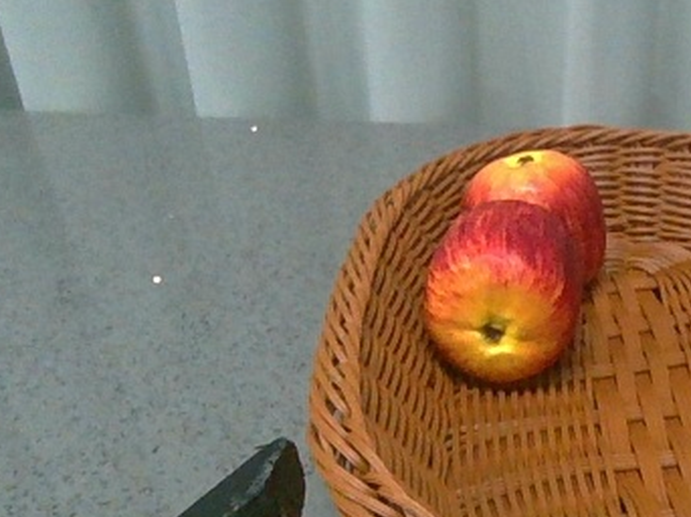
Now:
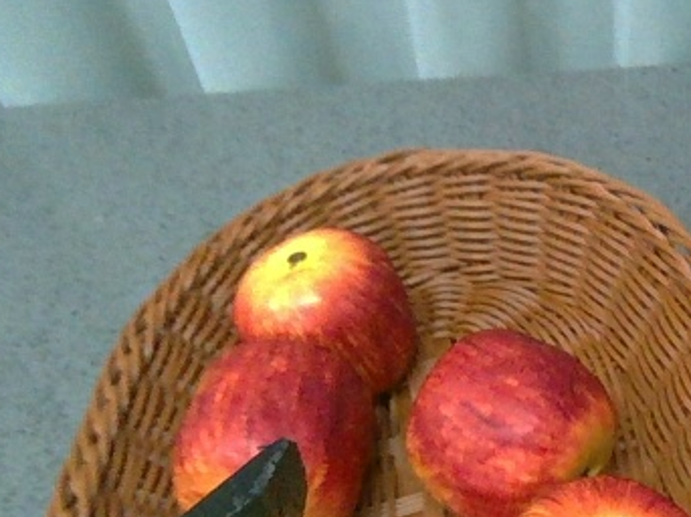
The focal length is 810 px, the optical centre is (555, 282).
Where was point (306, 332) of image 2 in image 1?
[537, 203]
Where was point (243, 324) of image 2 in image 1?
[481, 198]
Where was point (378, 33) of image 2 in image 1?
[530, 89]
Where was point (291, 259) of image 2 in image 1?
[521, 160]
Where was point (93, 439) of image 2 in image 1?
[360, 258]
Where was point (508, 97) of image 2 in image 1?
hidden
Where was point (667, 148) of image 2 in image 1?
out of view
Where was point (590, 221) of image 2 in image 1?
out of view
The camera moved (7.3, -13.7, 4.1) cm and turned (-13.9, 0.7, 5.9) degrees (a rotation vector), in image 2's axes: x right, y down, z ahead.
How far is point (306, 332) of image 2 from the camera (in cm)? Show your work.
Same point in image 1: (537, 203)
Lens distortion: small
With the camera's turn undone = (537, 203) rotated by (13.9, -0.7, -5.9) degrees = (507, -1)
Disparity in y = -1 - 332 = -333 px
Pixels from centre = -1 - 282 = -283 px
Depth = (focal length × move down - pixels from centre × move ahead) / disparity = (810 × (-13.7) - (-283) × 4.1) / (-333) = (-11097 - (-1160.3)) / (-333) = -9936.7 / (-333) = 29.8 cm
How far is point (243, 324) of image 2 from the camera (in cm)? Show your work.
Same point in image 1: (481, 198)
Lens distortion: small
With the camera's turn undone = (481, 198) rotated by (13.9, -0.7, -5.9) degrees = (447, -1)
Disparity in y = -1 - 324 = -325 px
Pixels from centre = -1 - 282 = -283 px
Depth = (focal length × move down - pixels from centre × move ahead) / disparity = (810 × (-13.7) - (-283) × 4.1) / (-325) = (-11097 - (-1160.3)) / (-325) = -9936.7 / (-325) = 30.6 cm
